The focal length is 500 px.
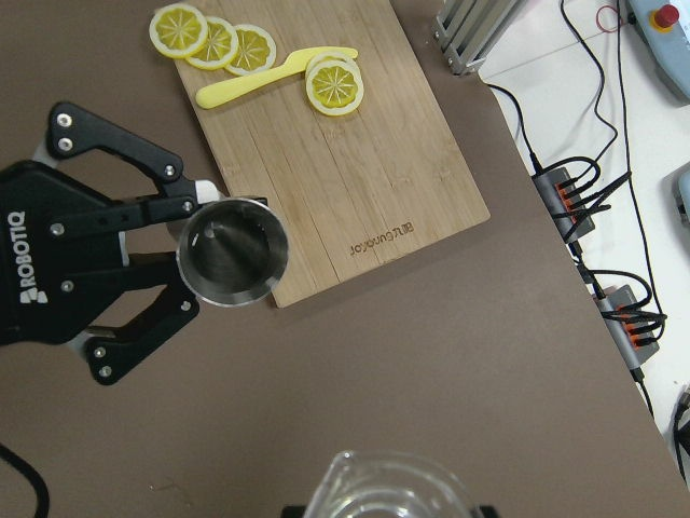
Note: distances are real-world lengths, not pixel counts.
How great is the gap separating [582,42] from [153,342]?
2.381 feet

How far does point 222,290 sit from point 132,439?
0.997ft

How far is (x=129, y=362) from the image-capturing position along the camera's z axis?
0.795 feet

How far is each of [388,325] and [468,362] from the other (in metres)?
0.09

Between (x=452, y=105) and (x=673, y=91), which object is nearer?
(x=452, y=105)

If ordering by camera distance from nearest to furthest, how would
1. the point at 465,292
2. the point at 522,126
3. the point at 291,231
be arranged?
the point at 291,231, the point at 465,292, the point at 522,126

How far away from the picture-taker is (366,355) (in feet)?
1.63

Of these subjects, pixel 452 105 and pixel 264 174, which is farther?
pixel 452 105

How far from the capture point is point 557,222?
607mm

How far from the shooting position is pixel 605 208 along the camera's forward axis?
591 mm

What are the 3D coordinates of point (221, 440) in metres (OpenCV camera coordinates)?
(-0.117, 0.172, 0.466)

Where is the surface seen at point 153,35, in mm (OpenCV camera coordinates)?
(-191, -221, 495)

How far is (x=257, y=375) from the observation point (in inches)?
18.88

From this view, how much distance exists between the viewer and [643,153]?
2.285ft

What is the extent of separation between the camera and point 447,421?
499 mm

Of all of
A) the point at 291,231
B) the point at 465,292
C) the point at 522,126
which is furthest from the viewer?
the point at 522,126

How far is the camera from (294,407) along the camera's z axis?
480 millimetres

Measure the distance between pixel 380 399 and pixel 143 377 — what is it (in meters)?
0.23

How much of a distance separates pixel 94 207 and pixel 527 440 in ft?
1.51

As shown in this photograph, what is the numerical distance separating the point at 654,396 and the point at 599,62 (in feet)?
1.53

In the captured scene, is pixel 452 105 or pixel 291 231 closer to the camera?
pixel 291 231

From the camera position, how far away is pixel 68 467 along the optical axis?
0.44m

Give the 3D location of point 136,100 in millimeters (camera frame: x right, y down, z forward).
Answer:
(-212, -158, 503)
